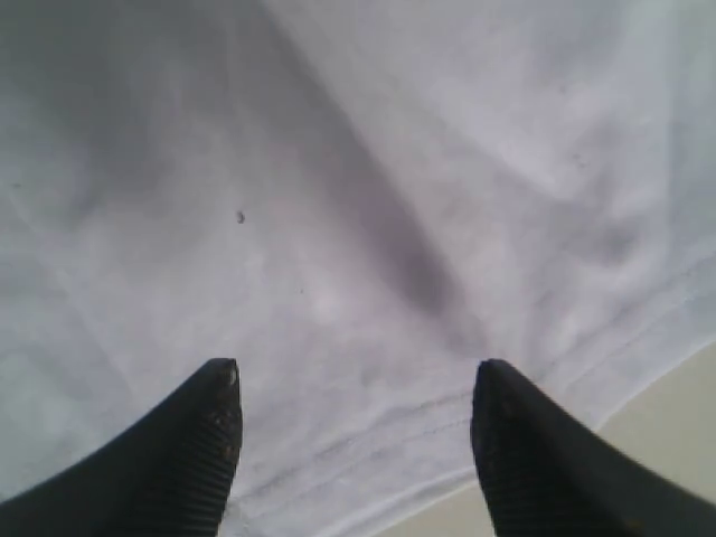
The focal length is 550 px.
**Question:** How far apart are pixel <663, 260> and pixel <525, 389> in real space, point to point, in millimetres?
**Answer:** 88 mm

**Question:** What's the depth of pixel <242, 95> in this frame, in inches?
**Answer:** 6.0 in

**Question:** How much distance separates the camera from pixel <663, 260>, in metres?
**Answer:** 0.163 m

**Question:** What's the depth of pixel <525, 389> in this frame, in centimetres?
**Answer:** 10.1 cm

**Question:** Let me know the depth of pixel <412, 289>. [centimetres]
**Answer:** 16.2 cm

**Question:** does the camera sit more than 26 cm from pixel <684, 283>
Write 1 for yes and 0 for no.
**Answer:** 0

